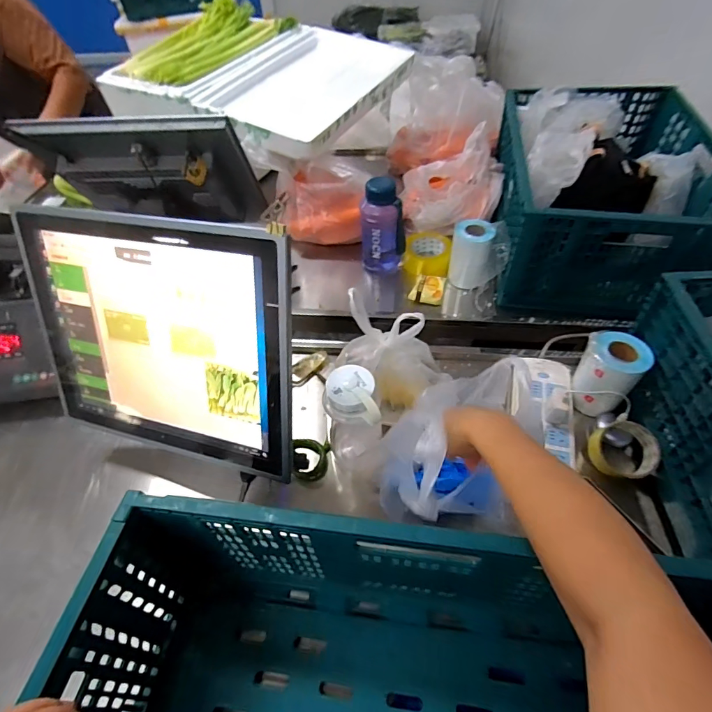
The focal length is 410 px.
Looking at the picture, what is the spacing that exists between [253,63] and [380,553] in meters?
1.216

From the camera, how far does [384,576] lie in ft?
1.726

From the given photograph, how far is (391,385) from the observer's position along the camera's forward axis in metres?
0.653

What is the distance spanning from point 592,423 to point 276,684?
603mm

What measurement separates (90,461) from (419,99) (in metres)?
1.107

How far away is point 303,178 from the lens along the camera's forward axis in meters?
1.037

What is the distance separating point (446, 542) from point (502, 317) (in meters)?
0.632

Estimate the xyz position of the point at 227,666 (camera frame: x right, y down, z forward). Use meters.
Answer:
(-0.157, 0.380, 0.499)

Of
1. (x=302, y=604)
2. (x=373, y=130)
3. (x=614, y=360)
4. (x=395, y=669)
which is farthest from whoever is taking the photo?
(x=373, y=130)

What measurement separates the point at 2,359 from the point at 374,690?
799 millimetres

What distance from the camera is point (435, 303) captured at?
89.5cm

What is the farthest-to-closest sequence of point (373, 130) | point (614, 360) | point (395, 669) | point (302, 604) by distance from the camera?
1. point (373, 130)
2. point (614, 360)
3. point (302, 604)
4. point (395, 669)

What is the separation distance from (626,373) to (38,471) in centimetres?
95.5

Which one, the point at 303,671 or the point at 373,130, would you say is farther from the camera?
the point at 373,130

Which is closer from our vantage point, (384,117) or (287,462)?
(287,462)

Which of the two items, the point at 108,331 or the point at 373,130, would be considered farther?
the point at 373,130

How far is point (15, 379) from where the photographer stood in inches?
28.54

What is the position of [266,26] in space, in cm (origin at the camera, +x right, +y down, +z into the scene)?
(-25.5, -93.7, 116.1)

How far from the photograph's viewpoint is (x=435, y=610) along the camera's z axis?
0.517 metres

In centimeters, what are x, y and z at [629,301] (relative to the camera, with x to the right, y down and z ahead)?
(55.0, -11.0, 81.9)

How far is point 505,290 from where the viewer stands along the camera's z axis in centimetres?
82.9

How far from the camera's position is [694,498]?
1.797 feet

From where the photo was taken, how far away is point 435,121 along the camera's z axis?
105.4 centimetres
